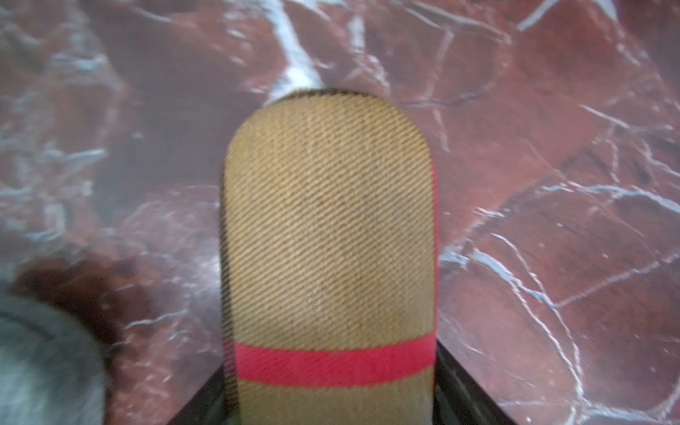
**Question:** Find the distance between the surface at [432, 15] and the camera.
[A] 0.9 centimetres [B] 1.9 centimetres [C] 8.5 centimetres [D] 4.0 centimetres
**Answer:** C

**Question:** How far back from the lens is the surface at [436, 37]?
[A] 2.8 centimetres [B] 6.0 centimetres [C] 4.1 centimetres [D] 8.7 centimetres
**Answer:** D

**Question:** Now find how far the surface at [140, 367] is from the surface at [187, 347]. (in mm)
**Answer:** 20 millimetres

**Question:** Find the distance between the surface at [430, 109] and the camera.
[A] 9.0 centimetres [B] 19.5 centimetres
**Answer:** A

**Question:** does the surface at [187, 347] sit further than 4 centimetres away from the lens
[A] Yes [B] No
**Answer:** A

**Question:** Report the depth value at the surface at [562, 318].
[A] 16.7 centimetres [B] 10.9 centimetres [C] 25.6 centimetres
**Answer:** B

